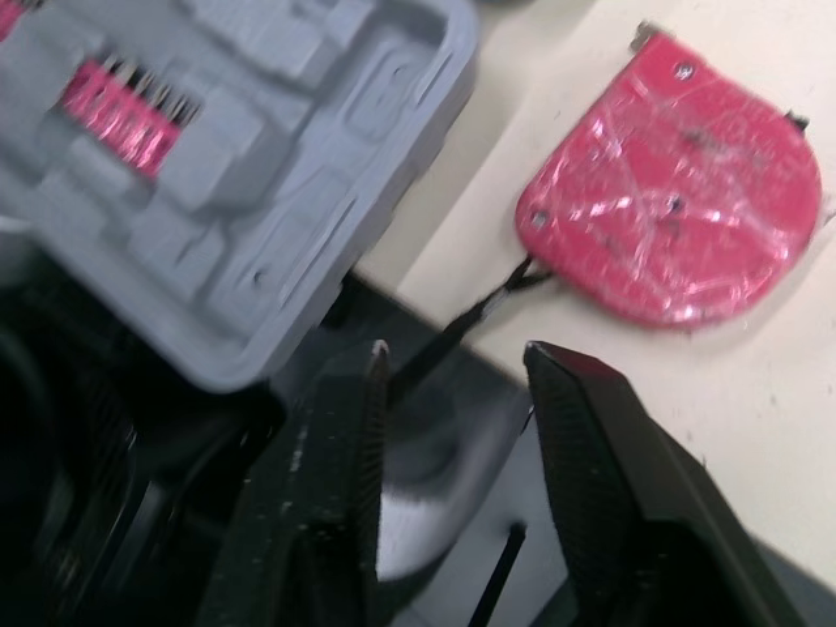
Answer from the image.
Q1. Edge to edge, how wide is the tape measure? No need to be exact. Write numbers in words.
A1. two inches

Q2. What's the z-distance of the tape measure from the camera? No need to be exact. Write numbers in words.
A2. five inches

